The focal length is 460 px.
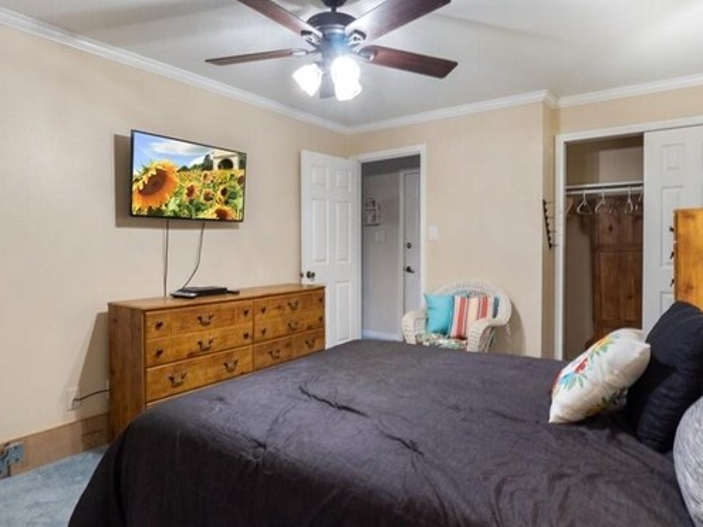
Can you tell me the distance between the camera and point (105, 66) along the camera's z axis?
9.39 feet

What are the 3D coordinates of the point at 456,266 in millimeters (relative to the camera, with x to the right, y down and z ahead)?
(938, 23, 4141)

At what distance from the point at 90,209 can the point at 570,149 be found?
4.25 metres

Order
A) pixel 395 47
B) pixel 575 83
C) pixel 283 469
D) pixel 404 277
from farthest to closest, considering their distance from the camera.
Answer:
1. pixel 404 277
2. pixel 575 83
3. pixel 395 47
4. pixel 283 469

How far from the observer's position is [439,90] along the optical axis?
142 inches

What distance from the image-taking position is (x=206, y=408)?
62.8 inches

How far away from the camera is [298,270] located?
4.23 m

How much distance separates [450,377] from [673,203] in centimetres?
274

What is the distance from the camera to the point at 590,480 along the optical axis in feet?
3.54

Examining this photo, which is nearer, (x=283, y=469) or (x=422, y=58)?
(x=283, y=469)

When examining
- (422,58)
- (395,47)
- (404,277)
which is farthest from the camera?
(404,277)

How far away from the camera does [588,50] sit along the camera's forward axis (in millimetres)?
2867

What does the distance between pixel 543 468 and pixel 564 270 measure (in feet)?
11.6

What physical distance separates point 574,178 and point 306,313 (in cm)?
303

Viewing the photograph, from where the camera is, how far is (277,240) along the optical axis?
4.04 meters

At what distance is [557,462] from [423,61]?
1839 millimetres

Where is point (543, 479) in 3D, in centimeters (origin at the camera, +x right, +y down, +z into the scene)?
(45, 50, 109)

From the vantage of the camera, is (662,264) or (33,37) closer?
(33,37)

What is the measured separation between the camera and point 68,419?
2738 millimetres

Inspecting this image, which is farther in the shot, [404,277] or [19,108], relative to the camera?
[404,277]

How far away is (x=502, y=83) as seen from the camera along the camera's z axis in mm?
3429

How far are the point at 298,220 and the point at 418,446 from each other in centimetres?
315

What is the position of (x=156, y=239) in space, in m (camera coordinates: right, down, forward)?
(-1.32, -0.17, 3.15)
